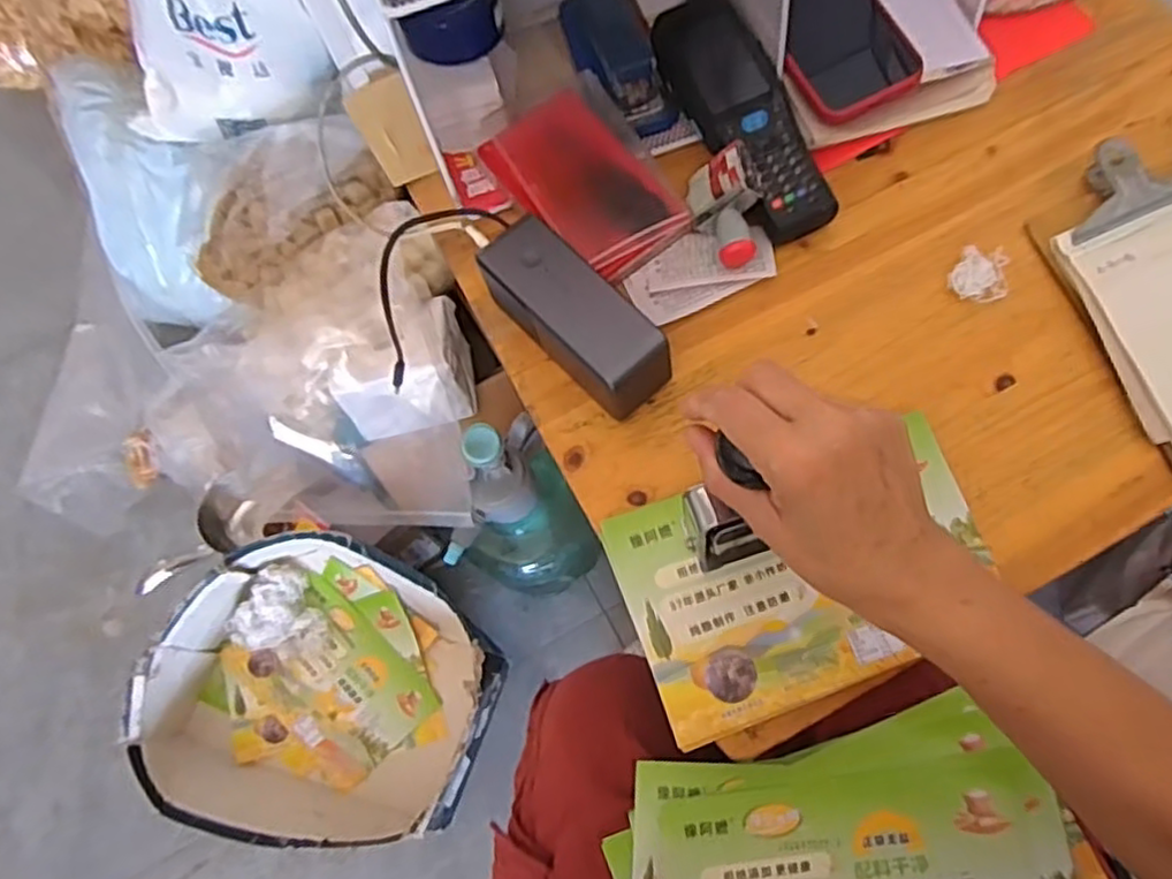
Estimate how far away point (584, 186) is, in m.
0.515
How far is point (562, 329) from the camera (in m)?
0.468
